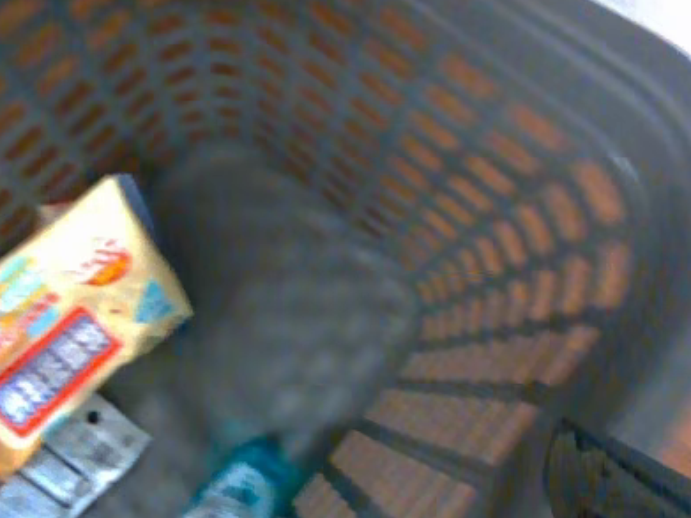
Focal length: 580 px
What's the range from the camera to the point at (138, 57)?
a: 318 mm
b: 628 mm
a
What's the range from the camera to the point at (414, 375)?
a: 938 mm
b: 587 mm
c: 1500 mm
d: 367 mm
d
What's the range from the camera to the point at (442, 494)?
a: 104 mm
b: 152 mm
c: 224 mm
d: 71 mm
c
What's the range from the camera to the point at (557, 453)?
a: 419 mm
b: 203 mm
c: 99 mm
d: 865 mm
c
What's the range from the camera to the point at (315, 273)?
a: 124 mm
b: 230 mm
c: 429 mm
c
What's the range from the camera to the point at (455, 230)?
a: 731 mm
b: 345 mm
b
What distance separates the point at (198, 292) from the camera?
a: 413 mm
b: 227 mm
a
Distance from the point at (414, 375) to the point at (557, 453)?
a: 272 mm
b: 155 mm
a
